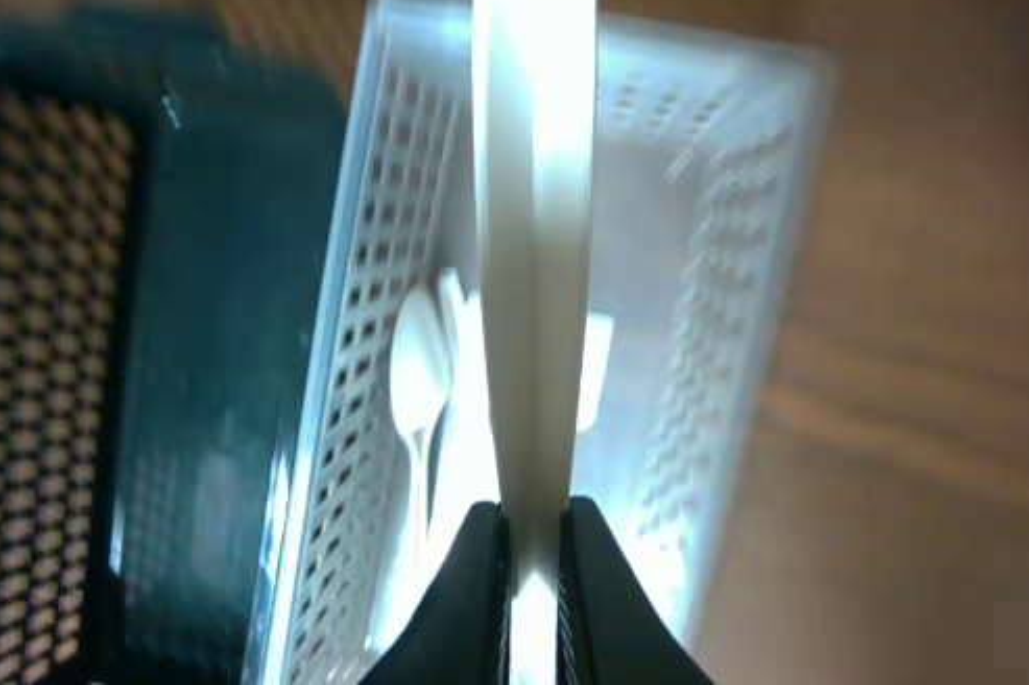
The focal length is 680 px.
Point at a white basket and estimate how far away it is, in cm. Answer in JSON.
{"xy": [708, 99], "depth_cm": 19.9}
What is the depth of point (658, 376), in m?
0.28
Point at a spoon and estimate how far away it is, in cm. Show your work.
Location: (422, 364)
Endpoints: (419, 287), (419, 573)
Size in pixels = 573 − 287 = 286 px
Actual size ≈ 12.3 cm
Distance from the camera = focal length × actual size ÷ size in pixels = 680 × 12.3 ÷ 286 = 29.2 cm
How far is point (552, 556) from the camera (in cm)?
8.8
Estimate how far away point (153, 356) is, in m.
0.30
